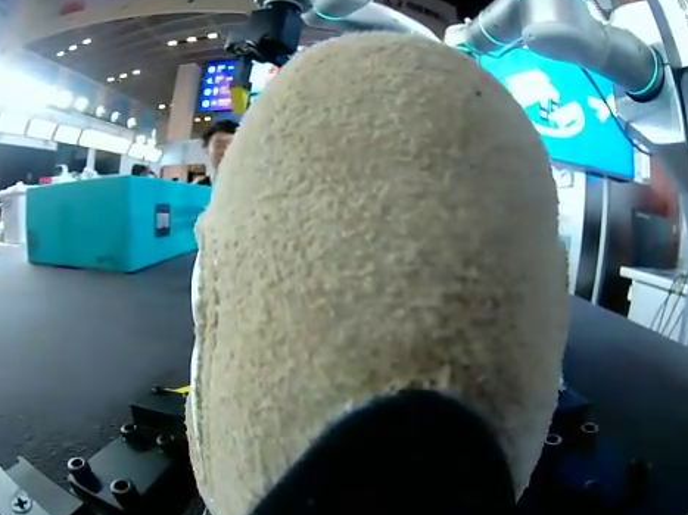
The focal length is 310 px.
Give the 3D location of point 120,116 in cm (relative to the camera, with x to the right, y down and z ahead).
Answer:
(-448.6, -275.1, 453.4)

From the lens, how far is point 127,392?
12.9 centimetres

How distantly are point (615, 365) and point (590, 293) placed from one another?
1987 mm

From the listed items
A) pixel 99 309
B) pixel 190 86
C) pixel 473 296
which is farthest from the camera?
pixel 190 86

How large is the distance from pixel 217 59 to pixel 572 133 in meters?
5.336

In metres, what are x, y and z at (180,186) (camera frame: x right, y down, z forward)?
(-0.309, -0.133, 0.520)

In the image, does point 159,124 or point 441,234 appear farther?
point 159,124

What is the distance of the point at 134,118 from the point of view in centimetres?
460.0

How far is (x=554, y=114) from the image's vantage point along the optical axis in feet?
4.093

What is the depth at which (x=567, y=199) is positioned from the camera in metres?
1.754

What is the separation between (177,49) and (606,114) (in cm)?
639.0

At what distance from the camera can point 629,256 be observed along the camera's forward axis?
4.692 ft

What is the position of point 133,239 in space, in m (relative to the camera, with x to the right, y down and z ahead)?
(-0.307, -0.026, 0.379)

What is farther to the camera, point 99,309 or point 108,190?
point 108,190

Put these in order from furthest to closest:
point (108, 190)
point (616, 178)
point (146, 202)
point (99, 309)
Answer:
point (616, 178)
point (146, 202)
point (108, 190)
point (99, 309)

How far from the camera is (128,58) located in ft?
13.622

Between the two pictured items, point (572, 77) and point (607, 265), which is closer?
point (572, 77)

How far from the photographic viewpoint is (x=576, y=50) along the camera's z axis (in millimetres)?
285

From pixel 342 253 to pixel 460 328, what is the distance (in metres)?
0.025

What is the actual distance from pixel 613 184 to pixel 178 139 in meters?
5.816

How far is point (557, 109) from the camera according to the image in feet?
4.067

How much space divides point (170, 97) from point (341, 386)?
619.5 cm

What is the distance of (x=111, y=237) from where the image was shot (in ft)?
1.187
